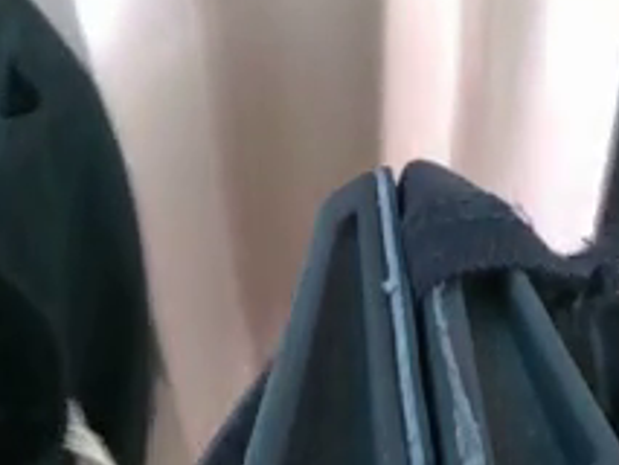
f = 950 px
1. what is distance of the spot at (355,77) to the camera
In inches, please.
27.7 inches.
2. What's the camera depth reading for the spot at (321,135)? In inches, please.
28.7 inches.
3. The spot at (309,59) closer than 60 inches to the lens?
Yep.
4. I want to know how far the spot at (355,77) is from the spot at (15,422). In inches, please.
16.7 inches.
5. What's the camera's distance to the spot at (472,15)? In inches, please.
28.2 inches.
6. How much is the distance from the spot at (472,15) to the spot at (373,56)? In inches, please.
3.4 inches.
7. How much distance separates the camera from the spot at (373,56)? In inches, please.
27.4 inches.
